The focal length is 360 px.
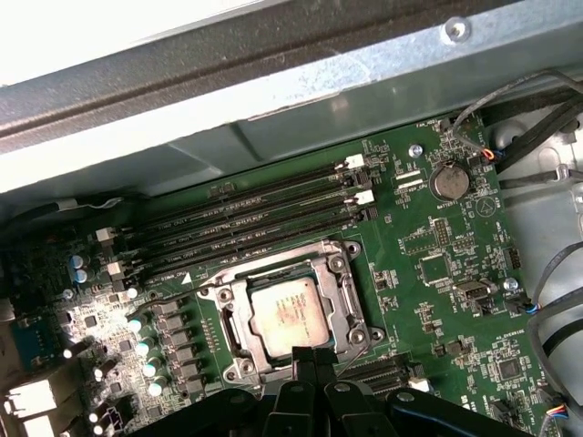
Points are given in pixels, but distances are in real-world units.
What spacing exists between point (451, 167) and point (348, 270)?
0.280 feet

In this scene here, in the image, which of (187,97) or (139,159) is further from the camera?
(139,159)

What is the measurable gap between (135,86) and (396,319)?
0.654 ft

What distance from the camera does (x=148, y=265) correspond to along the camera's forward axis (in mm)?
219

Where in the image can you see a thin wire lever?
(187, 294)

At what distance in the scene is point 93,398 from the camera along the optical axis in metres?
0.225

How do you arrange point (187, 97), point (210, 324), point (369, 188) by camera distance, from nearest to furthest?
point (187, 97)
point (369, 188)
point (210, 324)

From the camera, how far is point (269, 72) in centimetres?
6.8

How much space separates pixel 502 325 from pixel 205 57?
0.764ft

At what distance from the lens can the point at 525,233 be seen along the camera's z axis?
0.760ft

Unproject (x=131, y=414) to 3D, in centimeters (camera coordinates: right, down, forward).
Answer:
(-10.1, 12.1, 22.5)

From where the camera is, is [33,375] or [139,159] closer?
[139,159]

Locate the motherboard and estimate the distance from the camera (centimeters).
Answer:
(437,264), 21.9 centimeters

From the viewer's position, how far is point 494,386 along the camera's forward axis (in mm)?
223

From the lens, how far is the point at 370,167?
0.711 feet

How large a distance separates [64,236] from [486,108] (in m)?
0.278

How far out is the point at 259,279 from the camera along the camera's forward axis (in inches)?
8.55

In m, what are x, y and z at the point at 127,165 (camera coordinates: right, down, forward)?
(-0.066, -0.023, 0.144)

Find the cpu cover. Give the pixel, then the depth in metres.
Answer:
(339,278), 0.215 metres

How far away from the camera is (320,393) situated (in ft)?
0.374
